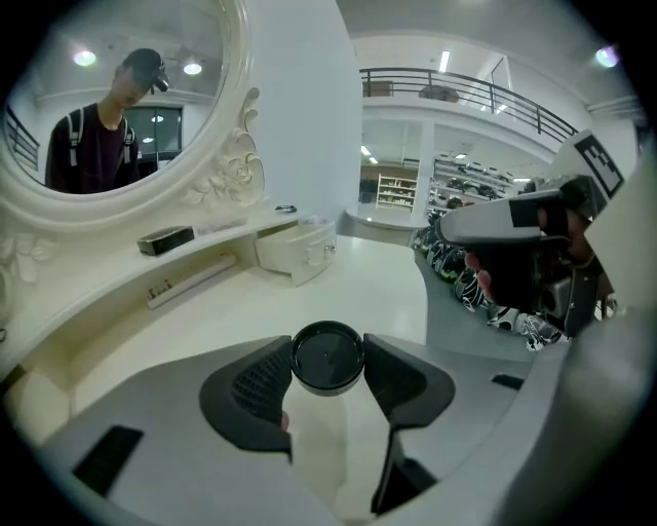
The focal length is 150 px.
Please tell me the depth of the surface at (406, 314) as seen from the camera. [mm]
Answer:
204 millimetres
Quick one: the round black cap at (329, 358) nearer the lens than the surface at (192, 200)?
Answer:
yes
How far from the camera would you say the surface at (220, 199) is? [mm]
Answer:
293 millimetres
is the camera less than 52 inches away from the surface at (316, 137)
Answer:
yes
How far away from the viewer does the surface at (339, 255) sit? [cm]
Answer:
37.9 centimetres
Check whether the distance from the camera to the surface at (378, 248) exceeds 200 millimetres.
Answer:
yes
